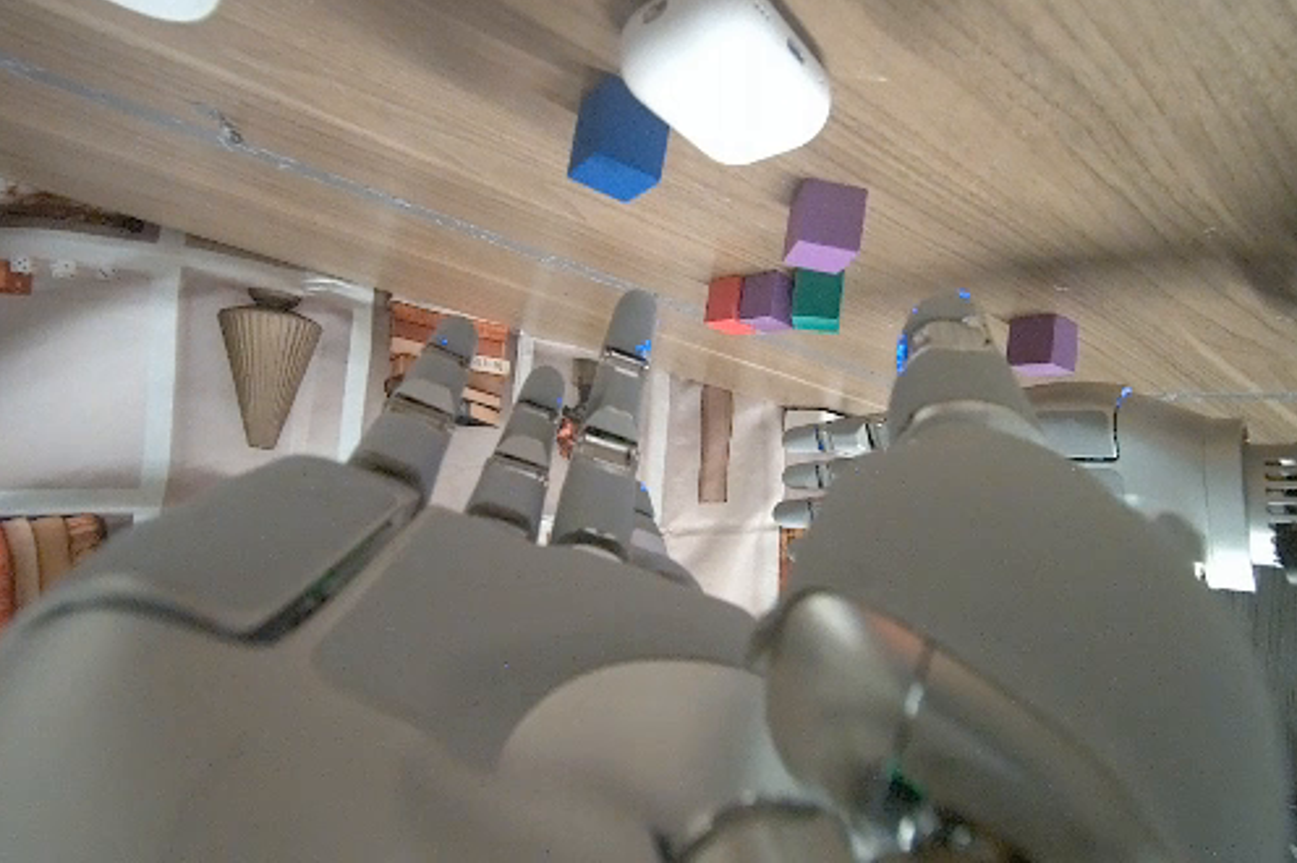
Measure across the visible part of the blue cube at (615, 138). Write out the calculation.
Real span ≈ 3.1 cm
Opposite edges: (576, 129), (666, 150)
Span in the image = sqrt((666 - 576)^2 + (150 - 129)^2) = 92 px
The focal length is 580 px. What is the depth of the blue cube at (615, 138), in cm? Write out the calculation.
Distance = focal length * real span / span in the image = 580 * 3.1 / 92 = 19.5 cm
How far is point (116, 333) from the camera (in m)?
0.47
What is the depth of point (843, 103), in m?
0.19
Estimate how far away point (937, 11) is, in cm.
14.6
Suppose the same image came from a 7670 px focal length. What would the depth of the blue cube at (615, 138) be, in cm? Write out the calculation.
Distance = focal length * real span / span in the image = 7670 * 3.1 / 92 = 258.4 cm
